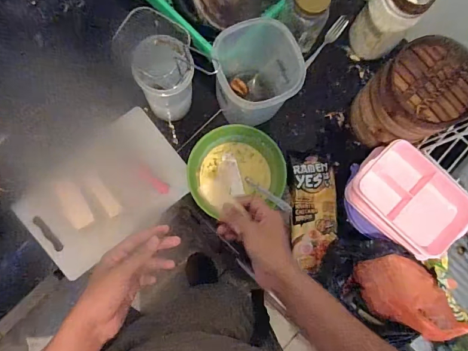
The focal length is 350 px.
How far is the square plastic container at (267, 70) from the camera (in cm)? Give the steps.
Edges: (258, 17), (258, 125)
Real span: about 19.6 cm
Apparent span = 125 - 17 = 108 px
Depth = focal length * real span / apparent span = 350 * 19.6 / 108 = 63.5 cm
